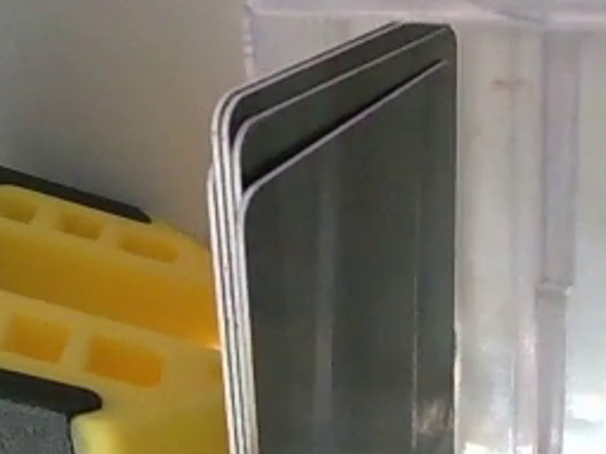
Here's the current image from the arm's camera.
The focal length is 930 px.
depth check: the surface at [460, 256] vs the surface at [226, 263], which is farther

surface at [460, 256]

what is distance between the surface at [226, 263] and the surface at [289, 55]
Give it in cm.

7

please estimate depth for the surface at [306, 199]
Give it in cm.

9

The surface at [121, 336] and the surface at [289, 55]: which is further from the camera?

surface at [289, 55]

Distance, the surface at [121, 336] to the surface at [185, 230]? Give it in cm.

5

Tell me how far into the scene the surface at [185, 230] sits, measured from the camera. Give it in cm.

17

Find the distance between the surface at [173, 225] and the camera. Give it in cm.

17

